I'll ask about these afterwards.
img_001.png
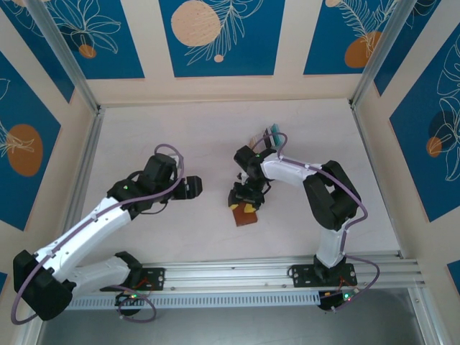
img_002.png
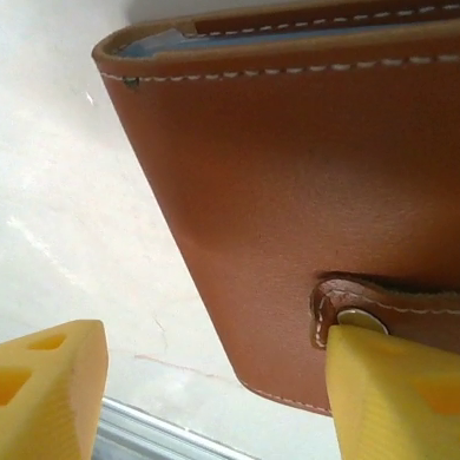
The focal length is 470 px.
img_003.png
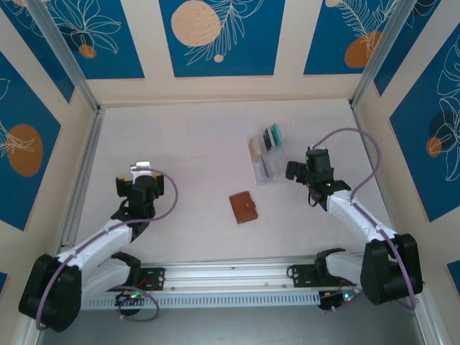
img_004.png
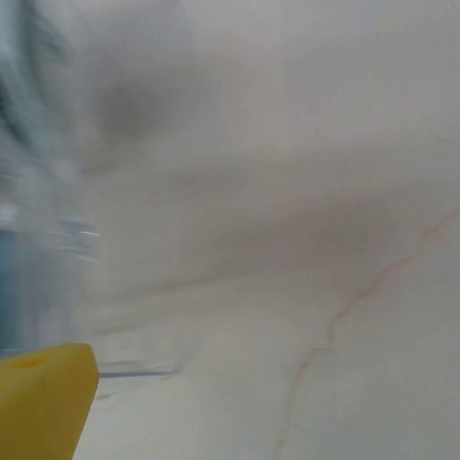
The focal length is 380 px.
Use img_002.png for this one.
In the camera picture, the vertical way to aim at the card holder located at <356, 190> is up.
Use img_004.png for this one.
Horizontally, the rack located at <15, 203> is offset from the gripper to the left.
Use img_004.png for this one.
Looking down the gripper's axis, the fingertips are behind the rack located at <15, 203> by 14.5 centimeters.
